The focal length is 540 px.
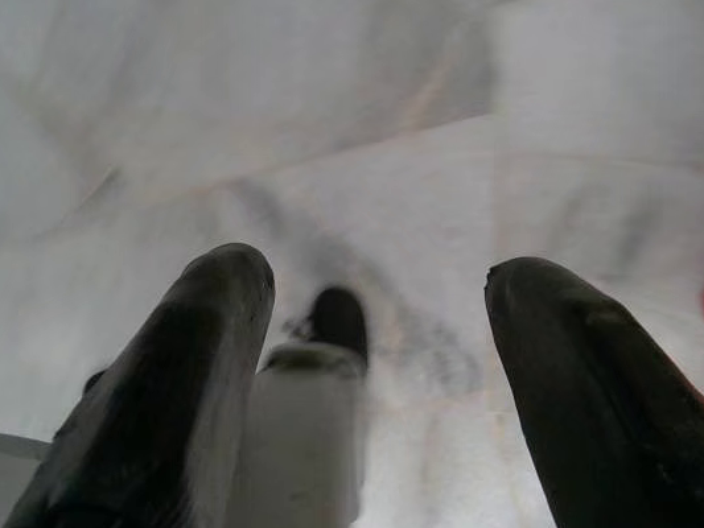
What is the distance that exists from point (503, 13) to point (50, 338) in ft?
2.294

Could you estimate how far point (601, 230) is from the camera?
0.649m

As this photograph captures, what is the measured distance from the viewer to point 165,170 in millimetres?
665

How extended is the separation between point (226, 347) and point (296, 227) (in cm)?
59.5

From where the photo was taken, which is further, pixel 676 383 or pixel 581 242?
pixel 581 242

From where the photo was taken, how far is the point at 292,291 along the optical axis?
0.668 meters

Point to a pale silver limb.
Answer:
(297, 454)

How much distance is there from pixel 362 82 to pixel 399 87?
46 mm

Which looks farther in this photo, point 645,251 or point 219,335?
point 645,251

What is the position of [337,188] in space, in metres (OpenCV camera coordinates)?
(-0.019, -0.094, 0.657)

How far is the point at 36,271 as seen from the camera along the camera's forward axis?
0.681 meters

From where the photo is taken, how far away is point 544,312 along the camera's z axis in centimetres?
7.8

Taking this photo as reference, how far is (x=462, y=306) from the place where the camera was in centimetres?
65.9

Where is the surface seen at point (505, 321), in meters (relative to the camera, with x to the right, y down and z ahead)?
(0.027, 0.010, 0.095)

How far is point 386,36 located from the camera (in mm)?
646

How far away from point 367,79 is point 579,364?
62.9 cm

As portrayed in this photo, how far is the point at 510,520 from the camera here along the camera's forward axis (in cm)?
67.4
